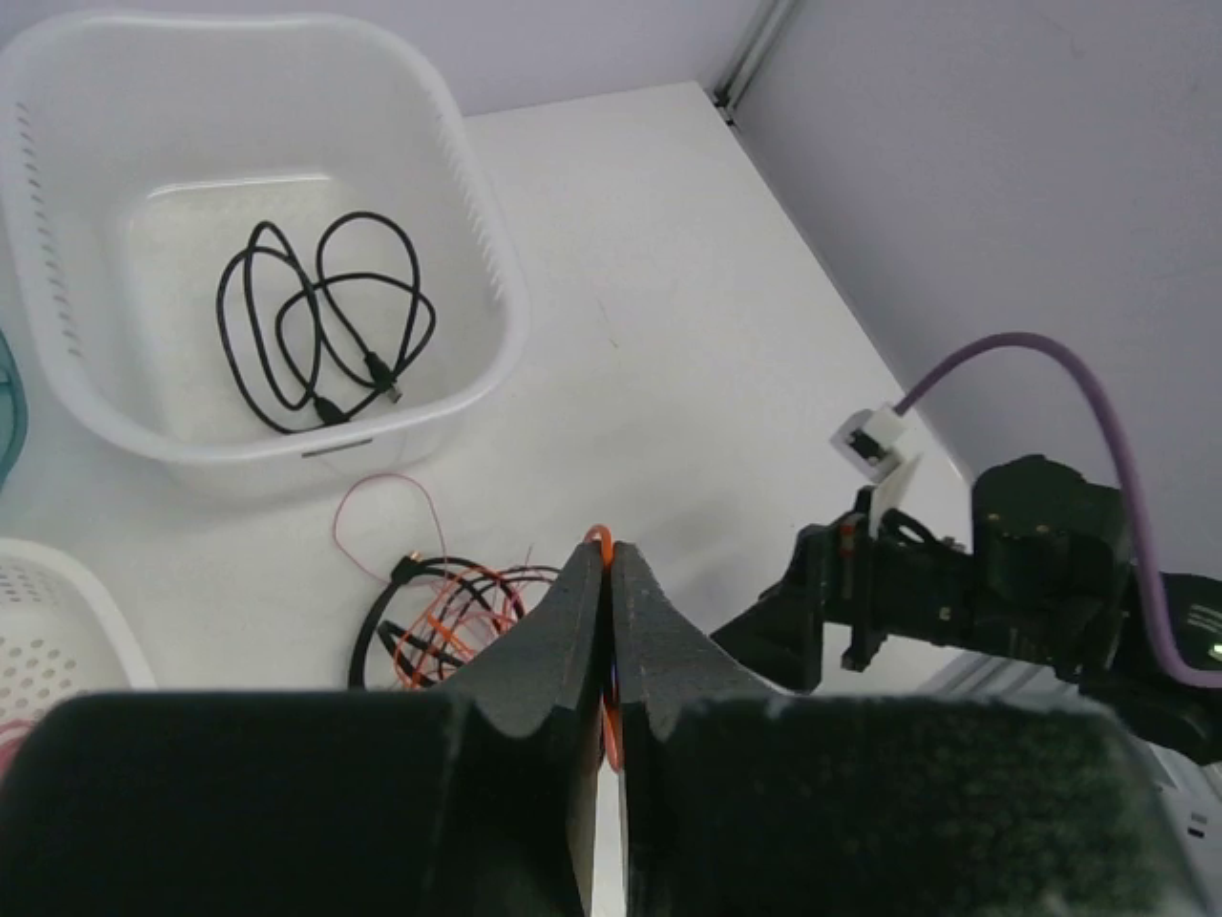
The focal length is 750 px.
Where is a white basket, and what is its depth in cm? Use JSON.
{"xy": [159, 132], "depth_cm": 57.4}
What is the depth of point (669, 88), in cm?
88.1
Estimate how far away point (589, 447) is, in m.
0.665
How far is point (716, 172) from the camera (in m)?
0.854
